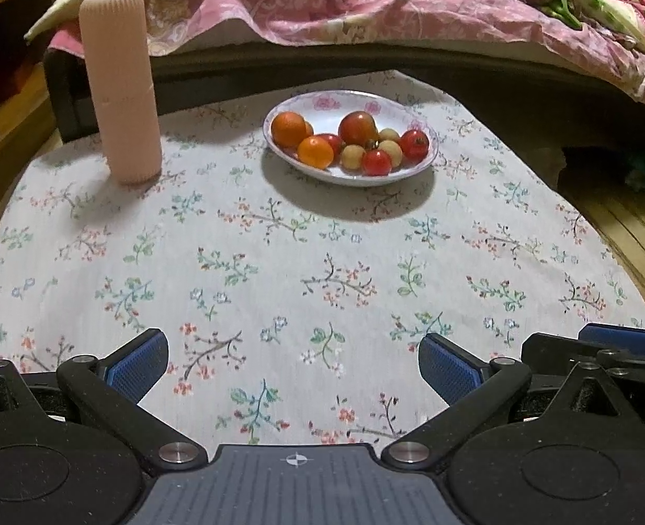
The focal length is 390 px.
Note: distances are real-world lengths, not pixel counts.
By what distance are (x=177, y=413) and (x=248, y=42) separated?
16.62 inches

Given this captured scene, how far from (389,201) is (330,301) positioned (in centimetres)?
13.4

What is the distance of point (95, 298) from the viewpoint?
0.851 ft

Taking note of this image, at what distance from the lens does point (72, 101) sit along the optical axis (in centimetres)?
36.3

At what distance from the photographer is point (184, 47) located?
400mm

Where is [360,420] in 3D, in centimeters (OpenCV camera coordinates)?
(2.4, 9.7, 22.5)

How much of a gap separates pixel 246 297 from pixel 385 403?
125 mm

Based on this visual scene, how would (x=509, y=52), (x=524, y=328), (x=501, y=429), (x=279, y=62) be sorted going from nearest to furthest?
(x=501, y=429) → (x=524, y=328) → (x=279, y=62) → (x=509, y=52)

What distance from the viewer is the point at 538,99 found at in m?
0.615

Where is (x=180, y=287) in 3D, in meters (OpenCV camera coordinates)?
(-0.106, 0.019, 0.279)

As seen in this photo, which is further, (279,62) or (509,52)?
(509,52)

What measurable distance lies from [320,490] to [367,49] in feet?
1.744

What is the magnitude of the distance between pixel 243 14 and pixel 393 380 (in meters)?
0.390

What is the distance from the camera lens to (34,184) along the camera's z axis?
344 mm

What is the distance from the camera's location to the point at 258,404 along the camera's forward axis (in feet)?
0.741

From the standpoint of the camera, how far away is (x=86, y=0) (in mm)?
220

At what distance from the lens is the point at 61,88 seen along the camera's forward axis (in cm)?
34.3

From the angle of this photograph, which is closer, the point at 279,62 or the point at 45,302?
the point at 45,302

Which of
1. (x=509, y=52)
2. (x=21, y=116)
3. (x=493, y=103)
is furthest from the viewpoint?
(x=21, y=116)

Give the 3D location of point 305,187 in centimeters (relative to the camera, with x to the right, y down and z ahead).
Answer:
(-1.6, -7.2, 37.3)

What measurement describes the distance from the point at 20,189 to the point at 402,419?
43.8 centimetres

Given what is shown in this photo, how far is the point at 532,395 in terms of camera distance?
8.4 cm

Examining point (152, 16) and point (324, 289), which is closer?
point (324, 289)
